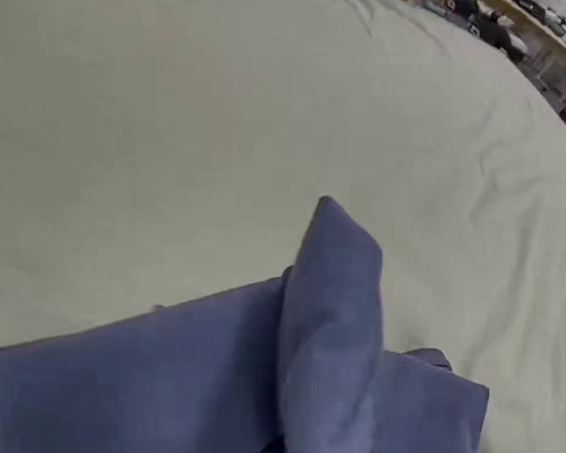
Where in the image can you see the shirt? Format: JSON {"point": [120, 418]}
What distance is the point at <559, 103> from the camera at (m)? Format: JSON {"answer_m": 3.393}
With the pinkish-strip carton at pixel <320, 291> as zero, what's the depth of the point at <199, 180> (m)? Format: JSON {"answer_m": null}
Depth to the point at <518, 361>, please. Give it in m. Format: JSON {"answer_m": 0.228}
